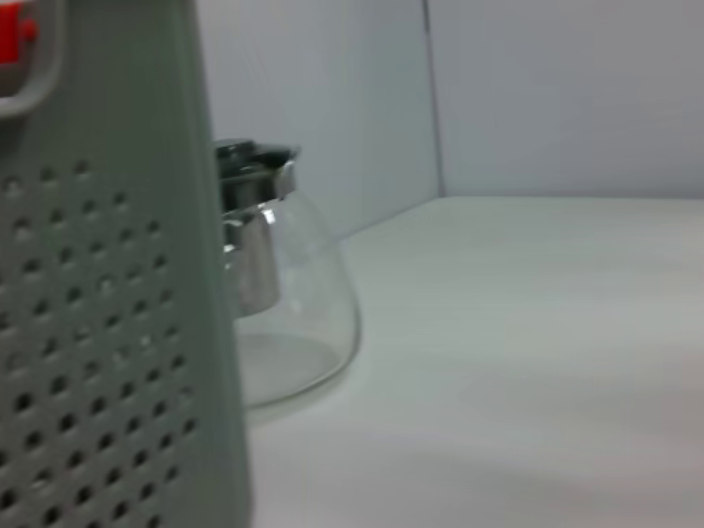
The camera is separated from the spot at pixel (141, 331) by 9 in.
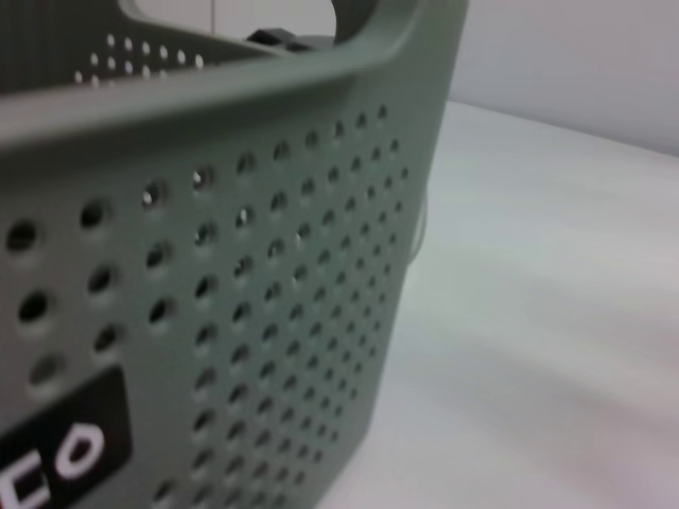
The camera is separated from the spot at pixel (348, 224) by 6 in.
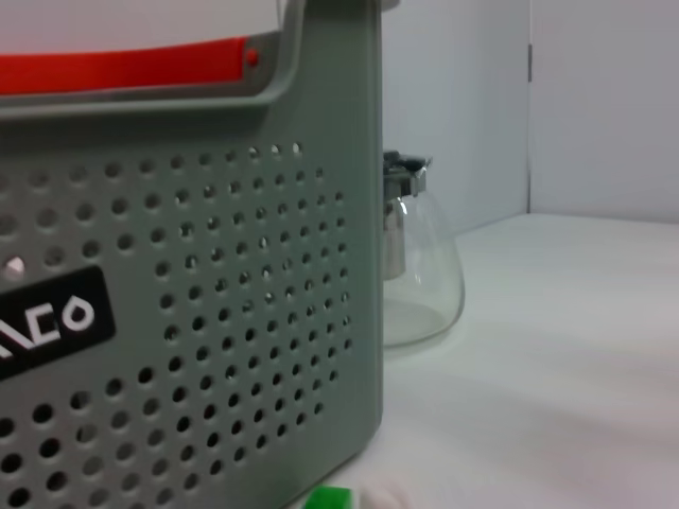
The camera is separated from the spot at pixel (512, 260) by 24 in.
